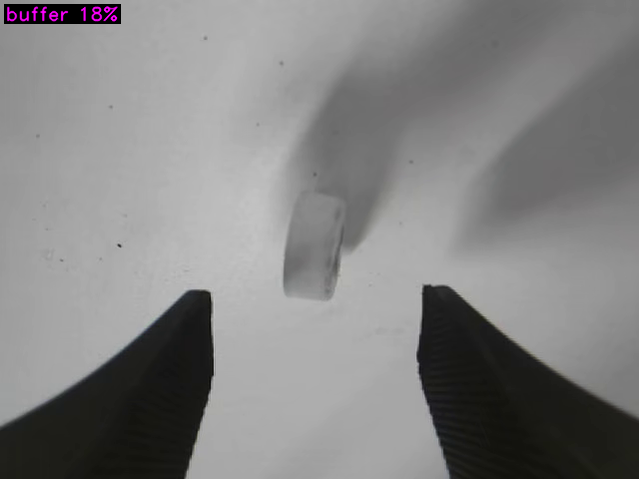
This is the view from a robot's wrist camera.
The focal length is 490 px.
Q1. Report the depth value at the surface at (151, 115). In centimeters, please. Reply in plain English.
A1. Somewhere near 14.7cm.

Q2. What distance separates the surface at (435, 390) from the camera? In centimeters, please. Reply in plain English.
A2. The surface at (435, 390) sits about 10.7cm away.

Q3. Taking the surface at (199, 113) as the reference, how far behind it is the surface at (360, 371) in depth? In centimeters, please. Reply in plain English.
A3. 3.0cm farther.

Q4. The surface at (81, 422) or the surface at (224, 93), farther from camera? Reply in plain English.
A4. The surface at (224, 93) is further.

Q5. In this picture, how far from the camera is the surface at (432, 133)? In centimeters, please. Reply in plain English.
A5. Roughly 12.8cm from the viewpoint.

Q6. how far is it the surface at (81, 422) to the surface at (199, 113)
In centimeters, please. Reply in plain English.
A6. Roughly 9.5cm in a straight line.

